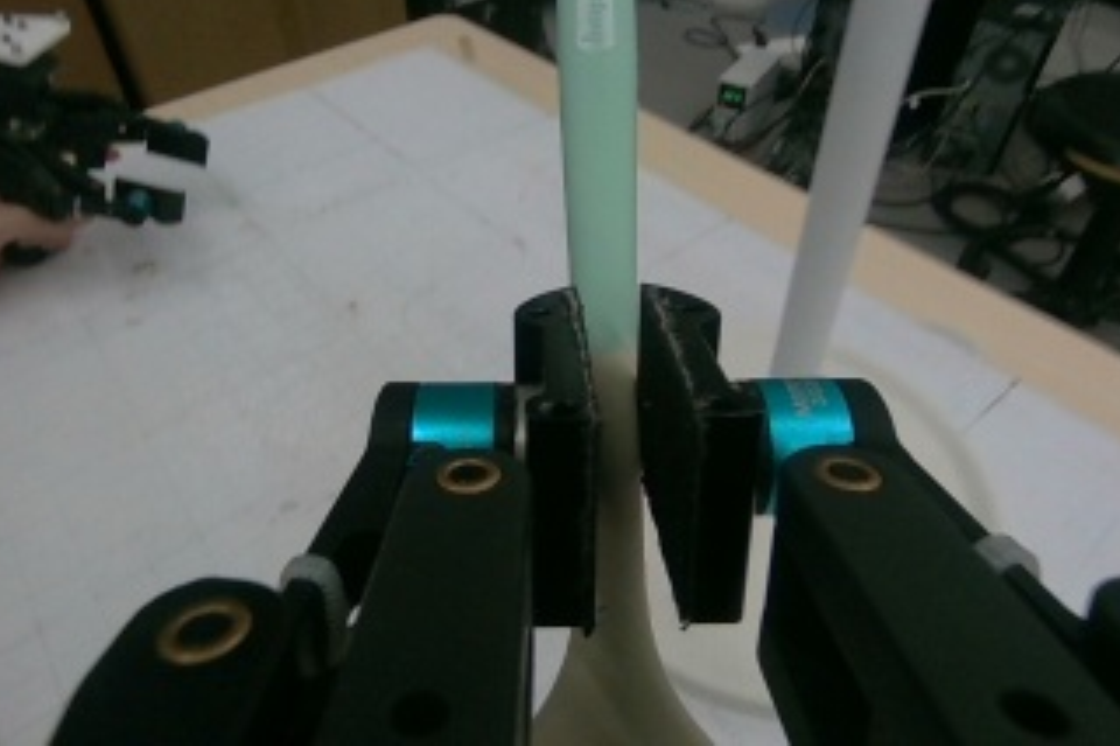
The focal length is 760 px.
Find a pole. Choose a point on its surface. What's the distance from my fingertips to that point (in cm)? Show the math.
Where the fingertips would meet: pixel (591, 369), depth ~ 11.2 cm
Pole: pixel (862, 117), depth ~ 22.6 cm
Ahead = object depth - fingertip depth = 22.6 - 11.2 = 11.4 cm
Right of the fingertips ~ 9.0 cm
Down from the fingertips ~ -6.9 cm
Straight-line distance = sqrt(ahead**2 + right**2 + down**2) = sqrt(11.4**2 + 9.0**2 + (-6.9)**2) = 16.1 cm
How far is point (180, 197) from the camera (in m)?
0.461
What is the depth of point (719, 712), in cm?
29.4
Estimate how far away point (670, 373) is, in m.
0.084
